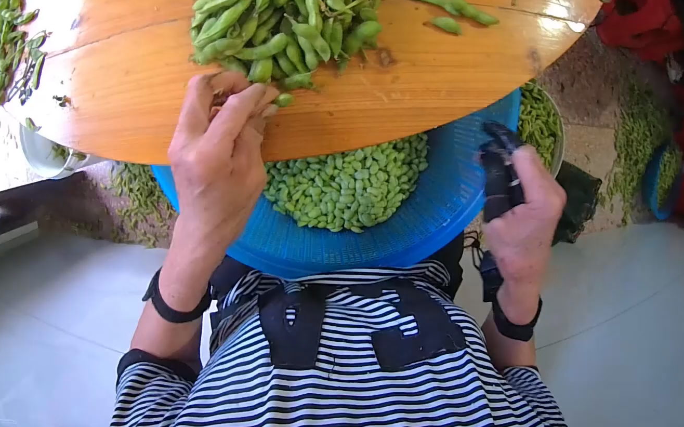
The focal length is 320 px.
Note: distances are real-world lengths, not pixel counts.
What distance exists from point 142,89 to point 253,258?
0.204 meters

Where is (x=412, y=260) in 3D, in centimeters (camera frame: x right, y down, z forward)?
(7.6, 5.3, 34.0)

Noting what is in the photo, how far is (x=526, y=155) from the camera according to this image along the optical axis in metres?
0.222

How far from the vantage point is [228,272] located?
41.4 cm

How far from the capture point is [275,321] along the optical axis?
0.252m

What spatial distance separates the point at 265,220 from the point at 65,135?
0.845 feet

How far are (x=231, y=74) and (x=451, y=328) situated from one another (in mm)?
274

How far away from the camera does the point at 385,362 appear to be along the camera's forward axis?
23.9 centimetres

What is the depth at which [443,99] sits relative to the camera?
0.249m

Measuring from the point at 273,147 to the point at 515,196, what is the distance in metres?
0.206

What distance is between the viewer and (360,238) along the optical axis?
1.276ft

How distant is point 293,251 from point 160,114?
20.3 centimetres

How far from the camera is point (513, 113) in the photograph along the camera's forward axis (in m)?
0.309

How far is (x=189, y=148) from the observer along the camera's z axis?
184 millimetres

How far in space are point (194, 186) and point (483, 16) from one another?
0.272m

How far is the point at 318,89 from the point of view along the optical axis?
243 mm

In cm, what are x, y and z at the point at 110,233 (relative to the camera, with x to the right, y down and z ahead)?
(-87.8, 11.6, 99.3)

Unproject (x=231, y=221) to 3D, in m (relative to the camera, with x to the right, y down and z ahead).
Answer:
(-0.078, 0.007, 0.218)
